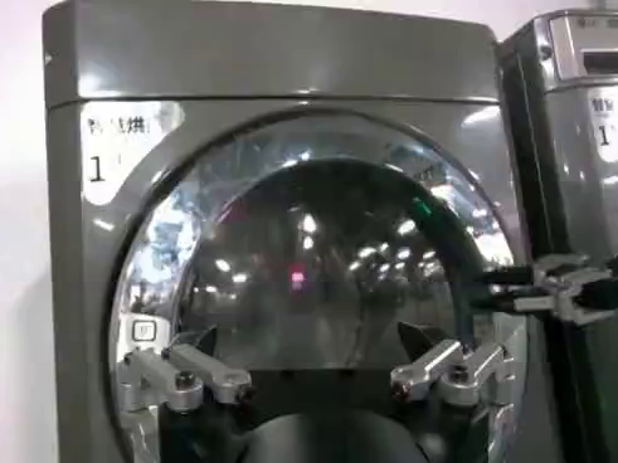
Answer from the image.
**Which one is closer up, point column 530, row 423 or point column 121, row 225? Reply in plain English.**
Looking at point column 530, row 423 and point column 121, row 225, the camera sits closer to point column 121, row 225.

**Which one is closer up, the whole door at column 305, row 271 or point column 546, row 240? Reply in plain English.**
Looking at the whole door at column 305, row 271 and point column 546, row 240, the camera sits closer to the whole door at column 305, row 271.

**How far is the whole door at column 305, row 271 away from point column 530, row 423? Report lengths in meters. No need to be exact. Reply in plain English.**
From the whole door at column 305, row 271 to point column 530, row 423 it is 0.43 metres.

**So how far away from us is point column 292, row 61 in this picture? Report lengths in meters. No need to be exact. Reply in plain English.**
The depth of point column 292, row 61 is 0.60 metres.

